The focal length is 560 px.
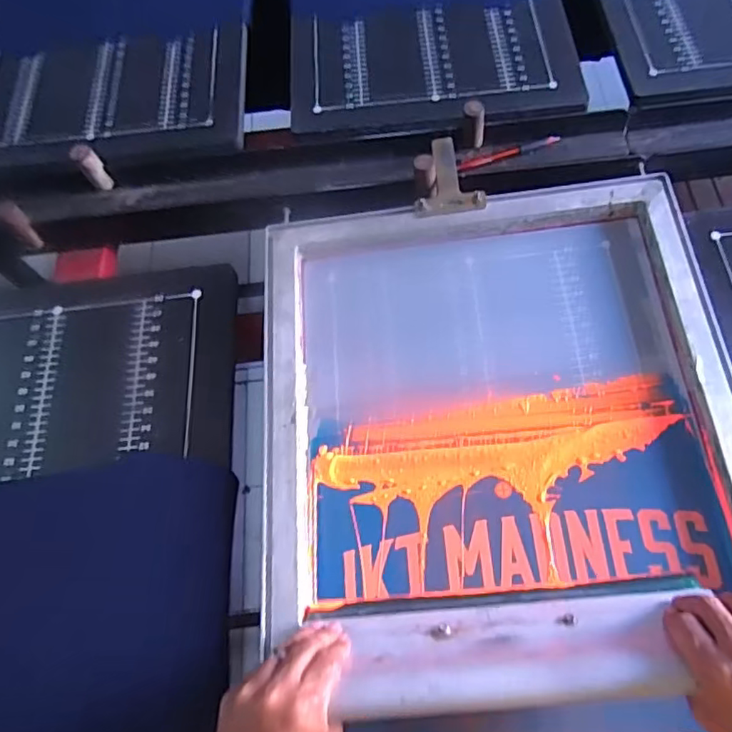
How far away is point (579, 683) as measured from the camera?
0.349m

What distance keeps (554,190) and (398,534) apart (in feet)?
1.400

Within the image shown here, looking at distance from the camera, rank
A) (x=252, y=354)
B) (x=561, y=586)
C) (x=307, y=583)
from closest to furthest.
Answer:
1. (x=561, y=586)
2. (x=307, y=583)
3. (x=252, y=354)

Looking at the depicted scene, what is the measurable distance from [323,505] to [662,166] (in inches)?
21.60

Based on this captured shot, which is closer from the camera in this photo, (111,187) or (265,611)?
(265,611)

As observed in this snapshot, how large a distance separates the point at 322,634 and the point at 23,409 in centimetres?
42.1

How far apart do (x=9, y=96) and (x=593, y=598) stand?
0.969 meters

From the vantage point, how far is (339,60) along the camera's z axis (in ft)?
2.728

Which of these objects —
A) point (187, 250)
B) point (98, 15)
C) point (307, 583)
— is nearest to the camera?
point (307, 583)

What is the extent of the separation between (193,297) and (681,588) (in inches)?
23.07

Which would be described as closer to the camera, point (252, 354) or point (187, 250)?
point (252, 354)

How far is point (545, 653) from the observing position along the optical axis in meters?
0.379

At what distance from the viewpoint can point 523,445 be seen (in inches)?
20.89

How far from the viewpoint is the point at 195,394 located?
633mm

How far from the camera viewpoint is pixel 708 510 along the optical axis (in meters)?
0.464

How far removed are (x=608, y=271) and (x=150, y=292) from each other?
20.58 inches

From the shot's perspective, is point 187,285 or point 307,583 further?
point 187,285

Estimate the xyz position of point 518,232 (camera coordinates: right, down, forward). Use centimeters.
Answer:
(18.1, -15.0, 64.2)

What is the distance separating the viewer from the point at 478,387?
567 millimetres

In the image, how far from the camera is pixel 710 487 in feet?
1.554

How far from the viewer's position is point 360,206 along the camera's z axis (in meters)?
0.691

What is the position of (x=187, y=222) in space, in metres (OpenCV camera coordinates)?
(-0.209, -0.169, 0.750)

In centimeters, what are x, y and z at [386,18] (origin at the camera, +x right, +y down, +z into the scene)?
(4.1, -49.2, 86.1)
